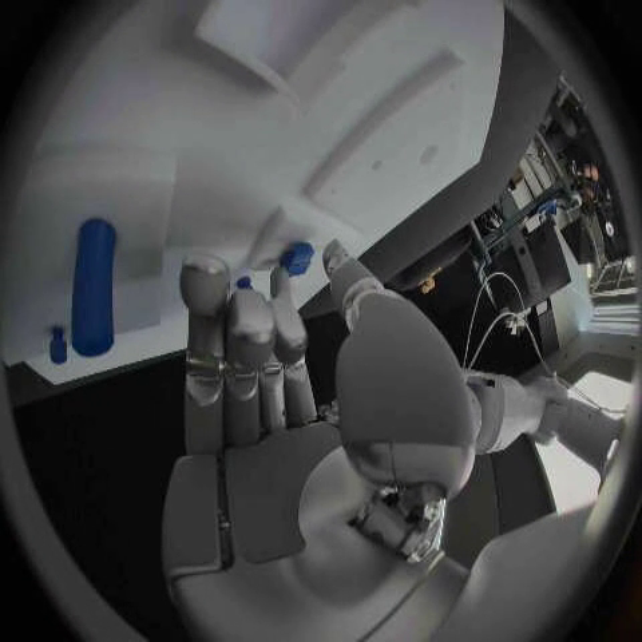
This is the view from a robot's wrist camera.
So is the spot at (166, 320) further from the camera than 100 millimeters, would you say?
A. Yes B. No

A

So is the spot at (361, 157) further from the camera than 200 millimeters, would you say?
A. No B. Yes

A

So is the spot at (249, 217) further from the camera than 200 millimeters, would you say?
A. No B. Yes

A

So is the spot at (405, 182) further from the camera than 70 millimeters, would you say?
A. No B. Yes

B

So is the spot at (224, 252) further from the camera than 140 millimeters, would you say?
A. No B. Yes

A

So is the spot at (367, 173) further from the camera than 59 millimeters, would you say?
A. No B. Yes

B

